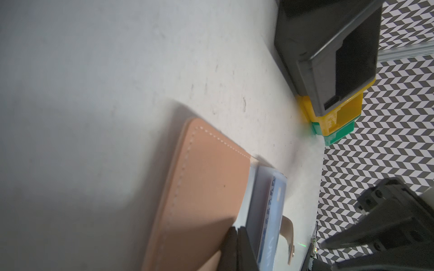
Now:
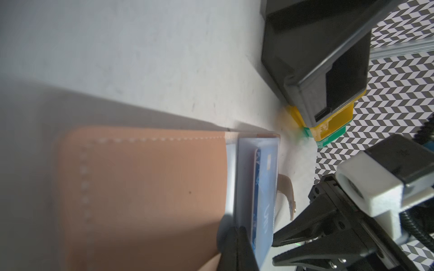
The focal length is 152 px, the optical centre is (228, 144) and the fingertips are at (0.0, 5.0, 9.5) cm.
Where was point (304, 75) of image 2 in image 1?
[315, 51]
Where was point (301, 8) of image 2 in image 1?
out of view
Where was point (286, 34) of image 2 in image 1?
[298, 18]
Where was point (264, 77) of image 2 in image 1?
[276, 60]
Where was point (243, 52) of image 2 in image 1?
[259, 31]
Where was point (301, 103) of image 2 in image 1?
[311, 84]
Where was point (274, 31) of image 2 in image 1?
[286, 16]
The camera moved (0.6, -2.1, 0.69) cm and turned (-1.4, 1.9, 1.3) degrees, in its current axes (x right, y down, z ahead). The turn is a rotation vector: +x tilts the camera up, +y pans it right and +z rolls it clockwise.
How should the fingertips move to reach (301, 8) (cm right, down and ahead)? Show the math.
Same point in image 1: out of view, so can't triangulate
Depth by eye ≈ 10.0 cm
Right of the camera ≈ 4.7 cm
Down from the camera ≈ -8.4 cm
From the fingertips = (right, down, depth) - fingertips = (4.7, -8.4, 10.0) - (0.0, 5.0, 9.5) = (4.7, -13.4, 0.5) cm
Between the fingers? no
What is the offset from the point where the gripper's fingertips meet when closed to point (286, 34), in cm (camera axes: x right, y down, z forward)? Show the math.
Same point in image 1: (298, 18)
Lens distortion: small
Without the rotation = (298, 18) rotated by (1.4, -1.9, -1.3) degrees = (290, 12)
Parallax in y = 12 - 34 = -22 px
Pixels from centre = 12 - 144 = -132 px
Depth = (focal length · move down - pixels from centre · move ahead) / parallax = (152 · (-2.1) - (-132) · 0.69) / (-22) = (-319.2 - (-91.08)) / (-22) = -228.12 / (-22) = 10.4 cm
Right of the camera ≈ 4.0 cm
Down from the camera ≈ -7.1 cm
From the fingertips = (right, down, depth) - fingertips = (4.0, -7.1, 10.4) - (0.0, 5.0, 9.5) = (4.0, -12.1, 0.9) cm
Between the fingers? no
